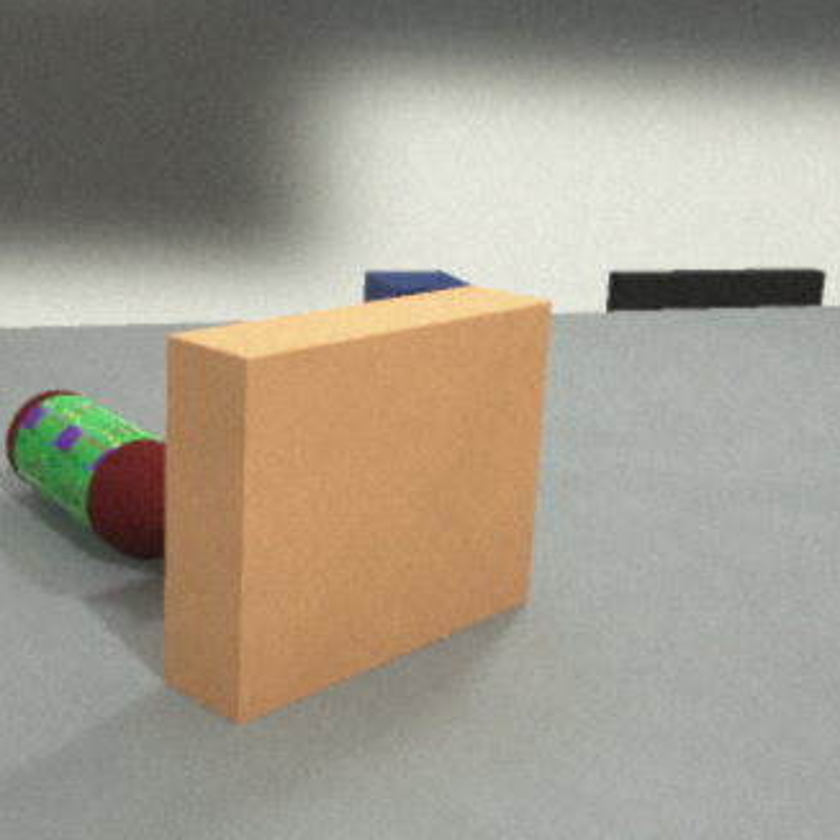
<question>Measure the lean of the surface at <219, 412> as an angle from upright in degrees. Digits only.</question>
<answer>0</answer>
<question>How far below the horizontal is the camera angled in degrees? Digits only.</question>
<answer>16</answer>
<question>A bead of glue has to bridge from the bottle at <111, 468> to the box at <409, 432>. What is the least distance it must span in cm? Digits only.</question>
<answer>6.1</answer>
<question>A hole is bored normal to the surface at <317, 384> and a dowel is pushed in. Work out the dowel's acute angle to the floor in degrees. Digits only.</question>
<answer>0</answer>
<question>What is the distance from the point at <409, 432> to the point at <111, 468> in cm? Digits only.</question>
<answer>20.0</answer>
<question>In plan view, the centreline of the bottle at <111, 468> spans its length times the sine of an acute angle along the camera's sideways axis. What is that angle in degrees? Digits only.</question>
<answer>39</answer>
